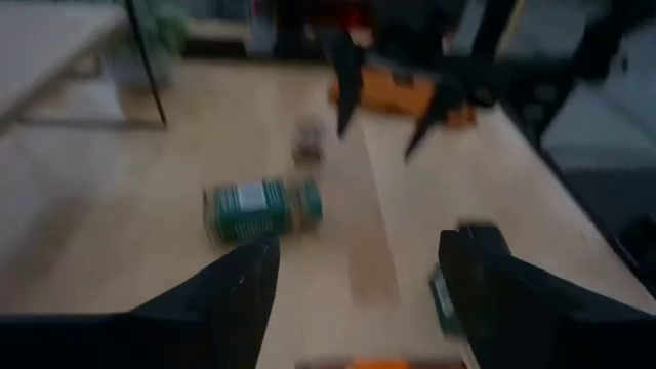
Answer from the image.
Operator: Is the green jar at (270, 205) sitting left or right of the fingertips?
Robot: left
Operator: Would a 40 cm advance of the TCP along its approach vector fall short of the green jar at (270, 205)? Yes or no?
Robot: no
